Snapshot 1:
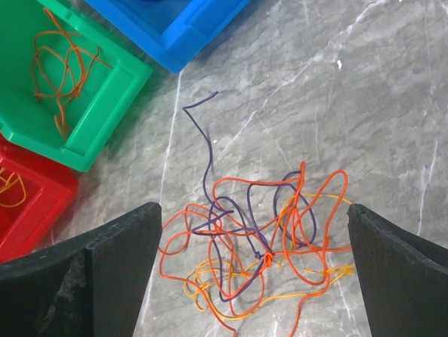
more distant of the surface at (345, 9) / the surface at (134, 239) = surface at (345, 9)
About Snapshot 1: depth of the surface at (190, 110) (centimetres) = 32.4
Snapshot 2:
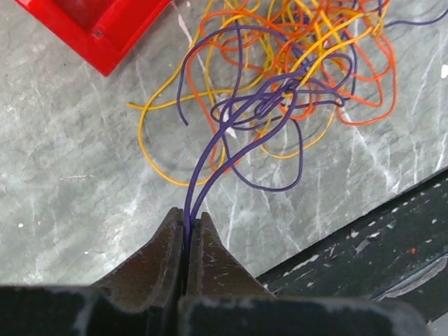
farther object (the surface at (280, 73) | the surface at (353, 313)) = surface at (280, 73)
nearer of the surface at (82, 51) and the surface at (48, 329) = surface at (48, 329)
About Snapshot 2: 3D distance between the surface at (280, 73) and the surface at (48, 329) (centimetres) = 26.1
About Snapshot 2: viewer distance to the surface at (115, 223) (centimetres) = 26.7
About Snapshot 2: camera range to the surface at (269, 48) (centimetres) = 27.1
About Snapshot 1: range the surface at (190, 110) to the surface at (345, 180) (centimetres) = 16.1
